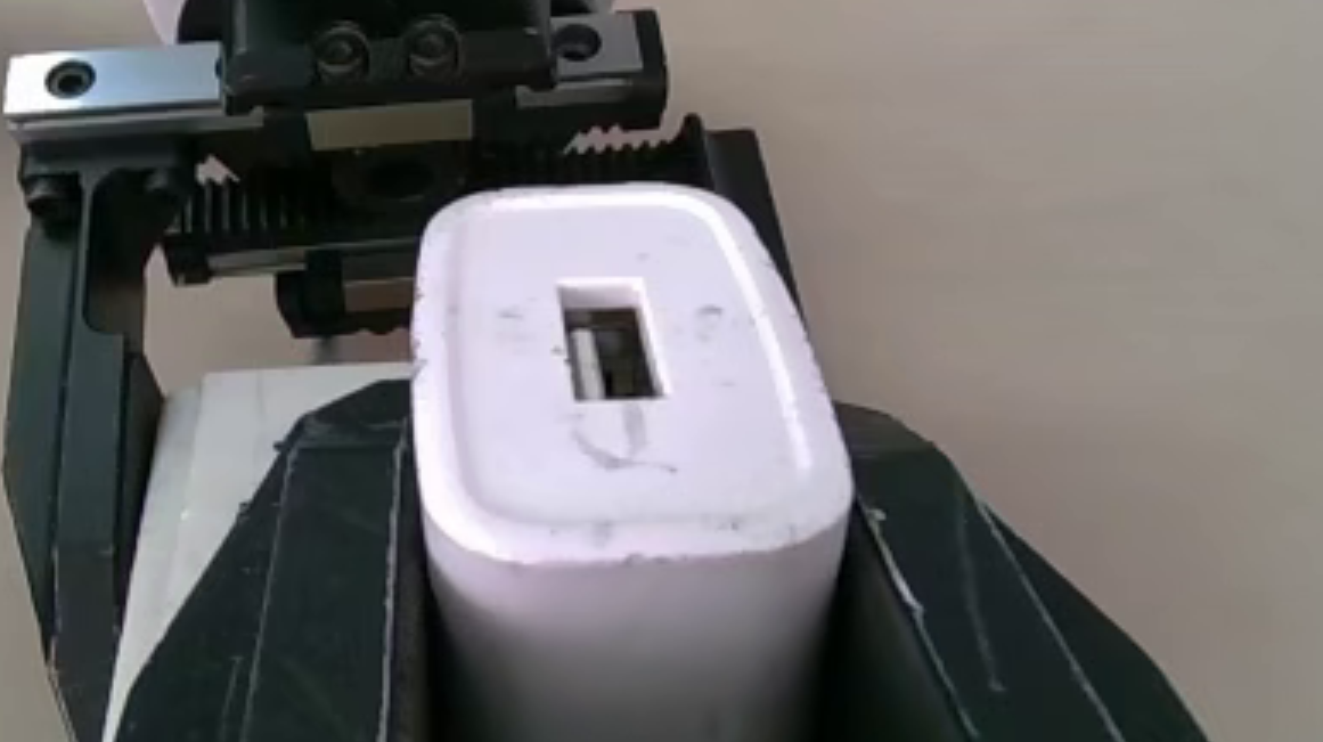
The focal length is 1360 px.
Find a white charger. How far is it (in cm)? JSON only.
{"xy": [627, 456], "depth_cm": 7.2}
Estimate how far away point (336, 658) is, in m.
0.063
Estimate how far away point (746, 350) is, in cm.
8.1
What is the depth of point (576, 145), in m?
0.164
